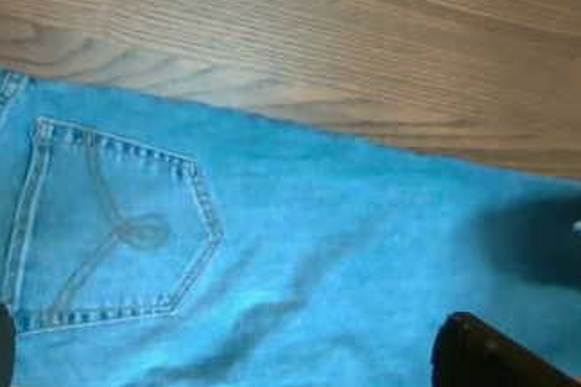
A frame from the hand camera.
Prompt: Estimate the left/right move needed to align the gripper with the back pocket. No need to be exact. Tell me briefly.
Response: Probably 3 in left.

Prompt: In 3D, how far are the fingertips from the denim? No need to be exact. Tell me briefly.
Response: Looks like 14 in.

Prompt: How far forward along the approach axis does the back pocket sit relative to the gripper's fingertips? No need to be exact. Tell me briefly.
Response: Estimated 11 in.

